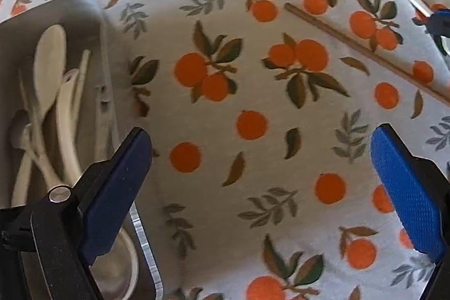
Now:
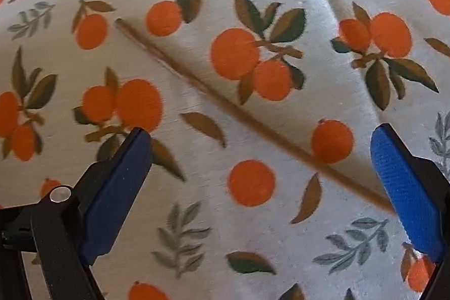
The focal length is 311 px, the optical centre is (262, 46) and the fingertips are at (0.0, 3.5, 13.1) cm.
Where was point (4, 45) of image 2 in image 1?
[179, 20]
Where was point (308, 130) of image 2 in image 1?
[410, 65]
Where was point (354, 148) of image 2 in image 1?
[434, 76]
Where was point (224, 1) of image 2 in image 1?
out of view
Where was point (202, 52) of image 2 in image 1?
[344, 24]
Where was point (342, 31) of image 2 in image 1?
[417, 14]
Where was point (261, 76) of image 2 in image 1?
[379, 36]
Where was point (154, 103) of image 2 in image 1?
[321, 53]
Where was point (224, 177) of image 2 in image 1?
[371, 93]
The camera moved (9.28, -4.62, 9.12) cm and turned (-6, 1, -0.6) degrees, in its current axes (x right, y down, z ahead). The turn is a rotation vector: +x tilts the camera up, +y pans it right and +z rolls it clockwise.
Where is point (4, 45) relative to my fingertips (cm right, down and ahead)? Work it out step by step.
In image 1: (179, 20)
Lens distortion: too large to triangulate
Estimated depth ≈ 14.7 cm
Right of the camera ≈ -16.4 cm
Down from the camera ≈ -0.1 cm
From the fingertips = (right, down, depth) - fingertips = (-16.4, -0.1, 14.7) - (0.0, 3.5, 13.1) = (-16.4, -3.6, 1.6) cm
Between the fingers? no
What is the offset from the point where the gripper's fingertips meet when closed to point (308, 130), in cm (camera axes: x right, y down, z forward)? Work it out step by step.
In image 1: (410, 65)
Lens distortion: noticeable, but triangulation still works here
With the camera's turn undone = (410, 65) rotated by (6, -1, 0.6) degrees = (403, 34)
Parallax in y = 34 - 130 = -96 px
Pixels from centre = 34 - 46 = -12 px
Depth = (focal length * move down - pixels from centre * move ahead) / parallax = (311 * (-4.62) - (-12) * 9.12) / (-96) = (-1436.82 - (-109.44)) / (-96) = -1327.38 / (-96) = 13.8 cm
Right of the camera ≈ 2.1 cm
Down from the camera ≈ 3.9 cm
From the fingertips = (right, down, depth) - fingertips = (2.1, 3.9, 13.8) - (0.0, 3.5, 13.1) = (2.1, 0.4, 0.7) cm
Between the fingers? maybe
